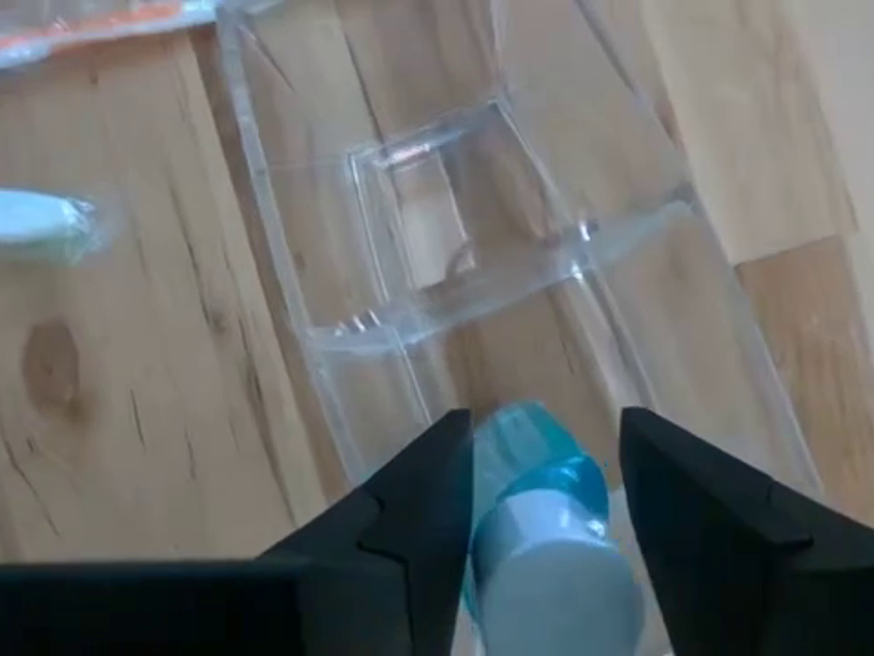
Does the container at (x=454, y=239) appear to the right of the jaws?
Nope

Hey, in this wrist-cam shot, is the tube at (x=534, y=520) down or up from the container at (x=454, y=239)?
Down

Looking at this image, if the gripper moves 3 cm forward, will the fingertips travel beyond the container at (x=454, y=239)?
Nope

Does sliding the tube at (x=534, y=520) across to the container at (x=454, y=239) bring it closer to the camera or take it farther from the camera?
Farther

